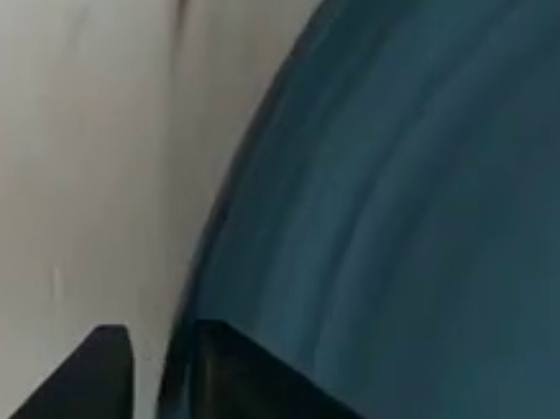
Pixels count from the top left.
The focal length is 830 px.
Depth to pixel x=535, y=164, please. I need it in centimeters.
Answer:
Its depth is about 14.7cm.
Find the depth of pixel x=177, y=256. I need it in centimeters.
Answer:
Estimated at 14.4cm.
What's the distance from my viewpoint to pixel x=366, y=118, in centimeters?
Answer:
The camera is 13.4cm from pixel x=366, y=118.
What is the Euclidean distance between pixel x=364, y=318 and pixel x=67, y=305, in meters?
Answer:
0.049m
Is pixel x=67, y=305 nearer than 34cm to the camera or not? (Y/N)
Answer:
Y
